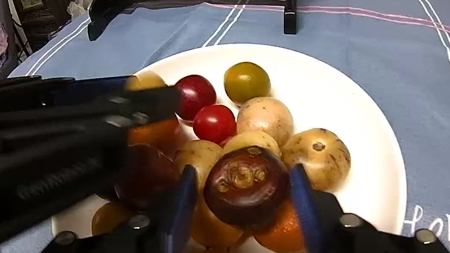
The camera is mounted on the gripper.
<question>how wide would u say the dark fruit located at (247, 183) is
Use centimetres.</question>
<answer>~3.6 centimetres.</answer>
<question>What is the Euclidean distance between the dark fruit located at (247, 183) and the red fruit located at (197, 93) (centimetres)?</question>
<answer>~10.9 centimetres.</answer>
